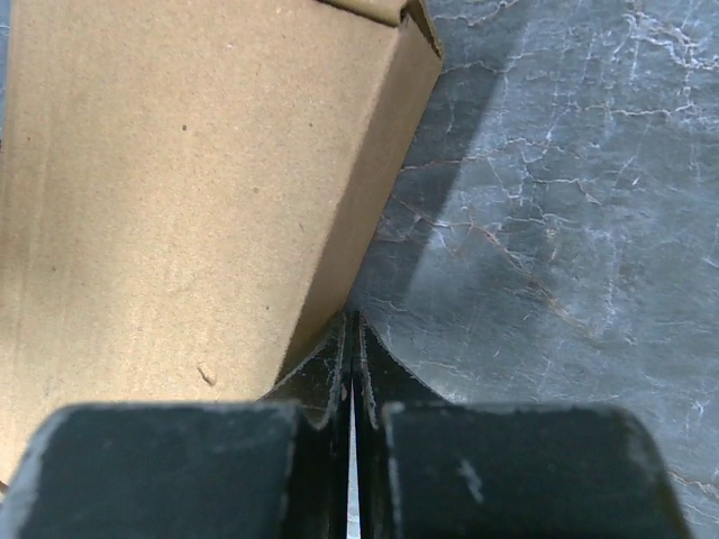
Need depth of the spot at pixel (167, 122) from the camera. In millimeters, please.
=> 96 millimeters
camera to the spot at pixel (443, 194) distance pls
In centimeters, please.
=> 13.4 centimeters
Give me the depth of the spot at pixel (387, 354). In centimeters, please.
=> 10.5 centimeters
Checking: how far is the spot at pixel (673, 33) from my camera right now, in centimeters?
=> 10.8 centimeters
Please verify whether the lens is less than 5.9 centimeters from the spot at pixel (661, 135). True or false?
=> false
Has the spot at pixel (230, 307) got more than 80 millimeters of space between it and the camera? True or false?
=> true
